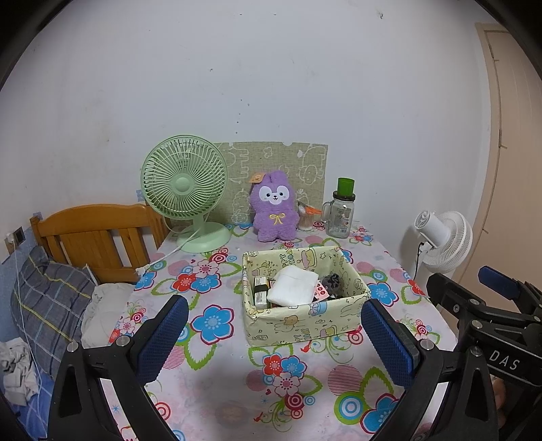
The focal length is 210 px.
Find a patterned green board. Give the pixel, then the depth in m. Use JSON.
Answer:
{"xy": [305, 166], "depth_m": 0.672}

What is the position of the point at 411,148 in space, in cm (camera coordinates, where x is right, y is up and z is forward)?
(56.8, 36.5, 66.0)

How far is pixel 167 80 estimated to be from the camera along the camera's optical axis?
0.468m

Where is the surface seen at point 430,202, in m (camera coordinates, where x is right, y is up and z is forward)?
(0.754, 0.165, 0.786)

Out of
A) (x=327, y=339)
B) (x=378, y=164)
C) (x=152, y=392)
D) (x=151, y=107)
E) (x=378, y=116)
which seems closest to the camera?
(x=152, y=392)

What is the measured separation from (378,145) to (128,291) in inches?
39.01

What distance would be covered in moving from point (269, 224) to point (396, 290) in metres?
0.392

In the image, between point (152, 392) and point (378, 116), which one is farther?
point (378, 116)

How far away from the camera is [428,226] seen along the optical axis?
2.112 ft

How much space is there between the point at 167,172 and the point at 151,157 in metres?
0.055

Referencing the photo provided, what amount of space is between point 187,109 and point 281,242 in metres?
0.527

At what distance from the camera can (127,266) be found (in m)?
0.762

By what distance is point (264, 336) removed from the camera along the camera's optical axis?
29.1 centimetres

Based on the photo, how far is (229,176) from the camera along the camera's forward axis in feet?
2.174

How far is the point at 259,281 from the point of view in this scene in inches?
14.95

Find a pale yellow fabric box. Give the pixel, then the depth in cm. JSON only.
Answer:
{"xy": [298, 326], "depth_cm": 28.9}

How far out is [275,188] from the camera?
24.58 inches

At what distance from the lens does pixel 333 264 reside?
0.424 meters

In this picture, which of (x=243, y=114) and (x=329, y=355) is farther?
(x=243, y=114)

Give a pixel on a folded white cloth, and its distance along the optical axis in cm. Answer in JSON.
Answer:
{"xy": [293, 287], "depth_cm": 33.3}

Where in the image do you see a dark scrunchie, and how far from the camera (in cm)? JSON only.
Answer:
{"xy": [330, 280], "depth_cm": 37.6}

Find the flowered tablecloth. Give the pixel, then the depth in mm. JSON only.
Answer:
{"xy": [234, 373], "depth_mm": 270}
